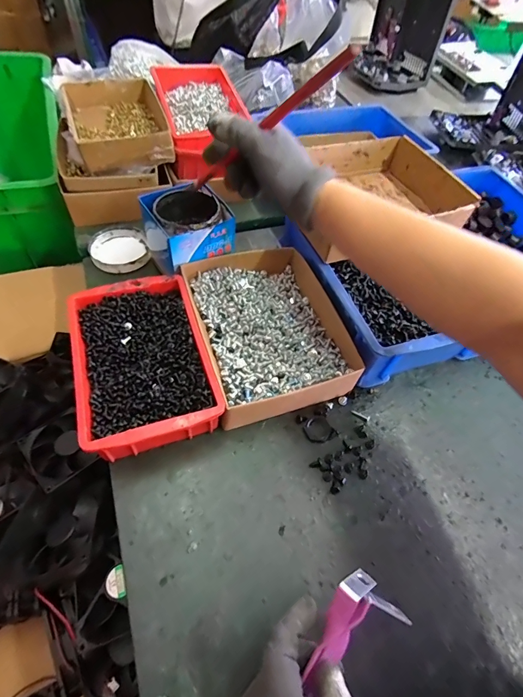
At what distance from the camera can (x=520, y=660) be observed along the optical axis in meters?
0.302

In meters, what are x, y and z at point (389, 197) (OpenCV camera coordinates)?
(0.192, -0.225, 0.534)

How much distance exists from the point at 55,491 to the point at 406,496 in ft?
1.277

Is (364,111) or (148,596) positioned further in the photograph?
(364,111)

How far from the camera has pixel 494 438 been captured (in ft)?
1.372

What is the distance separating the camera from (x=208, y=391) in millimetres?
360

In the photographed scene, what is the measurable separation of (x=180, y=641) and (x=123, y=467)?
156 millimetres

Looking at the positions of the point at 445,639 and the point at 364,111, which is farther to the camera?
the point at 364,111

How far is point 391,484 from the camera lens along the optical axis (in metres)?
0.378

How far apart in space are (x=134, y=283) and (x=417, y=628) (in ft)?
1.465

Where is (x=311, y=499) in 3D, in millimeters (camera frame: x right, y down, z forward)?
(50, 153, 362)

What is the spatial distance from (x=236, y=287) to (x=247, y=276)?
0.027m

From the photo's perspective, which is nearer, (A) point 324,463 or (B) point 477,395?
(A) point 324,463

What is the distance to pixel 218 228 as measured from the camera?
0.444 m

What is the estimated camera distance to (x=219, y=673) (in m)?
0.279

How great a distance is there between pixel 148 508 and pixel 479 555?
0.323 m

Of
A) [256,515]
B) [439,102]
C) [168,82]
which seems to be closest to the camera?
[256,515]

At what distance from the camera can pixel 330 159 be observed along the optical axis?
1.715 ft

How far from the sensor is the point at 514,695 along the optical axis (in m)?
0.288

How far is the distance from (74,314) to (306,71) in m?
0.776

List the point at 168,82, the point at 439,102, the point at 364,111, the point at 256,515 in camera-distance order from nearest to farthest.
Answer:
1. the point at 256,515
2. the point at 168,82
3. the point at 364,111
4. the point at 439,102

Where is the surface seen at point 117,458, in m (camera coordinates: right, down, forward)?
(-0.145, 0.111, 0.360)

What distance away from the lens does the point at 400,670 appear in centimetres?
29.8
